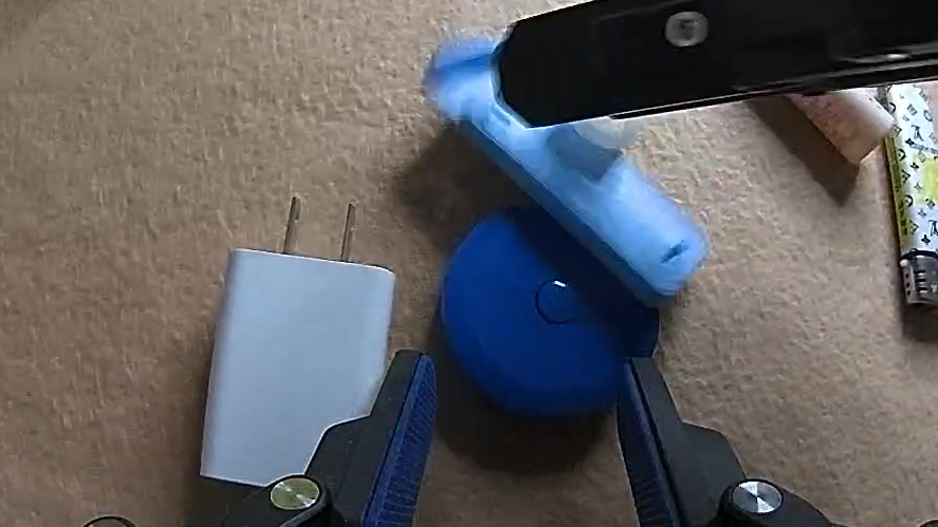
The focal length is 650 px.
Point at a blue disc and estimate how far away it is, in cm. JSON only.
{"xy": [536, 320], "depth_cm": 13.7}
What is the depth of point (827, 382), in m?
0.160
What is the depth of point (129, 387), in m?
0.125
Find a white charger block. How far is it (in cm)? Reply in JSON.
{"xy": [301, 325], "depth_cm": 11.8}
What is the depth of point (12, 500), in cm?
10.5
